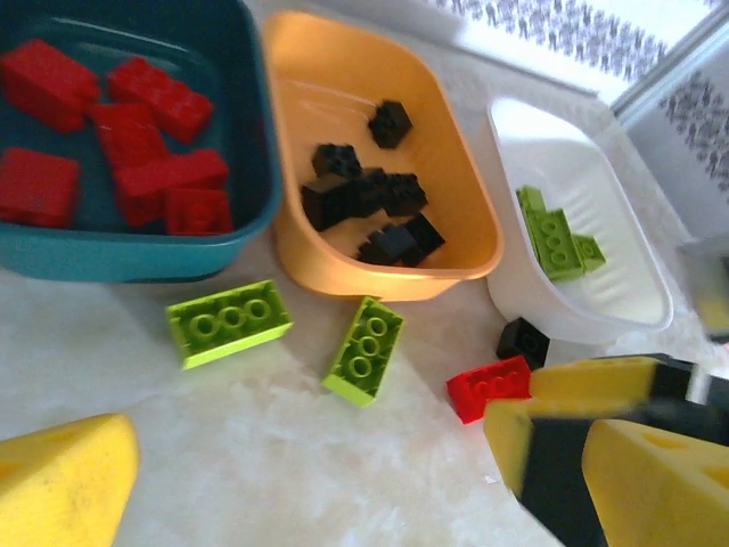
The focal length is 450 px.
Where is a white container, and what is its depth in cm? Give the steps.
Location: (623, 296)
Opposite edges: (495, 99), (601, 342)
Size in the image = √((601 − 495)² + (342 − 99)²) = 265 px
Actual size ≈ 24.2 cm
Depth = focal length × actual size ÷ size in the image = 450 × 24.2 ÷ 265 = 41.1 cm
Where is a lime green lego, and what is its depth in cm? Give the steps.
Location: (219, 325)
Opposite edges: (175, 338), (282, 305)
Size in the image = √((282 − 175)² + (338 − 305)²) = 112 px
Actual size ≈ 6.4 cm
Depth = focal length × actual size ÷ size in the image = 450 × 6.4 ÷ 112 = 25.7 cm
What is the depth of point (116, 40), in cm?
34.0
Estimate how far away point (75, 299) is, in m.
0.24
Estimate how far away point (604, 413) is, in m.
0.16
